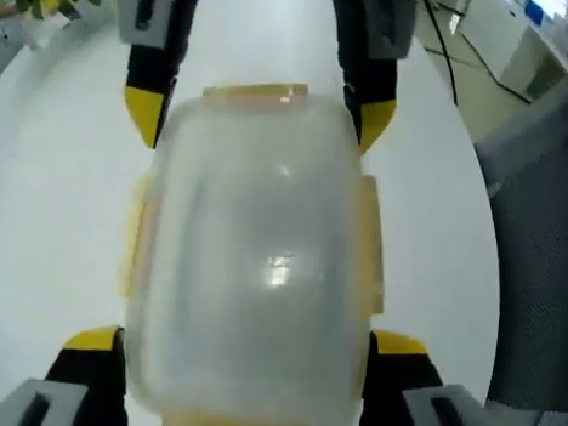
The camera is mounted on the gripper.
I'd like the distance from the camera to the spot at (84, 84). Approx. 10.1 in.
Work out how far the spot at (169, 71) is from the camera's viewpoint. Approx. 3.6 in.
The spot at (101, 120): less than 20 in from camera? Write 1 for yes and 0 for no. 1
